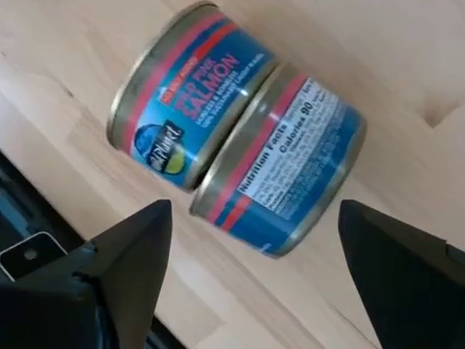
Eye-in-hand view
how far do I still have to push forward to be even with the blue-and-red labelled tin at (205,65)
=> ~4.2 centimeters
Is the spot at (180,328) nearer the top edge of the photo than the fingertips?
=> no
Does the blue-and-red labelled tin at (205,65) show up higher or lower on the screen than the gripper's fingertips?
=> higher
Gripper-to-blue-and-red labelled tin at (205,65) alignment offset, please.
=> left by 1.8 centimeters, then up by 4.3 centimeters
